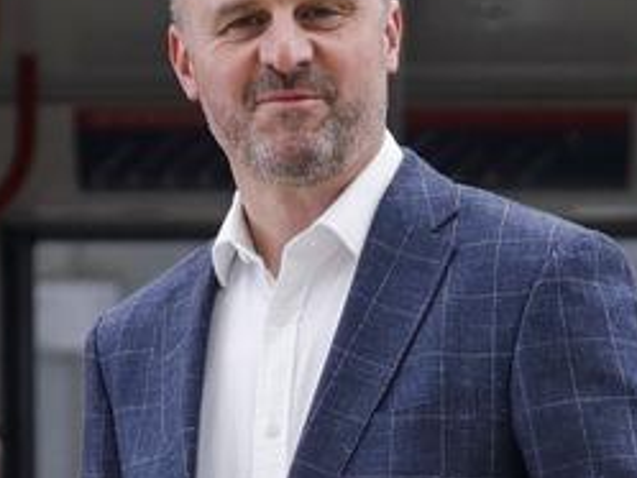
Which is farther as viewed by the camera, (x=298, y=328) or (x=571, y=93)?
(x=571, y=93)

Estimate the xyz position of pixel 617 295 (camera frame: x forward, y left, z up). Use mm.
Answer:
(3286, -213, -40)

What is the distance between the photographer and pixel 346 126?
3.27 metres

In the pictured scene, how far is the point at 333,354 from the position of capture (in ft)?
10.8

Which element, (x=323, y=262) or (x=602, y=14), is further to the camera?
(x=602, y=14)

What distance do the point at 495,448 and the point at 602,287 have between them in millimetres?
140

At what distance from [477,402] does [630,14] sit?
22.8 feet

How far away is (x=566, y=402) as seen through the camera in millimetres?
3203

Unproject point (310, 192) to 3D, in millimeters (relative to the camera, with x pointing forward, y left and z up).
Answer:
(3386, 6, 34)

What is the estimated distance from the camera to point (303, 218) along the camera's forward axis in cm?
342

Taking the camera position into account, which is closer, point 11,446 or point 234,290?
point 234,290

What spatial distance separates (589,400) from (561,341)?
0.05 meters

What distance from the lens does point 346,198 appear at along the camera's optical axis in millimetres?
3389

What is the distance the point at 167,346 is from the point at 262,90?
0.41 metres

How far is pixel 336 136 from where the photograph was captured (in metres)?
3.27

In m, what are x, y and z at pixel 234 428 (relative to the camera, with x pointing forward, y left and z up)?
(3.45, 0.06, -0.14)

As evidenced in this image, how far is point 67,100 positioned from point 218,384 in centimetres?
783

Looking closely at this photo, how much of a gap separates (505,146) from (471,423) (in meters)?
7.87

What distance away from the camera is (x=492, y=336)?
3260mm

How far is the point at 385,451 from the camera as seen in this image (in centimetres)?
324

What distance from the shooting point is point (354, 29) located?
3.23 meters
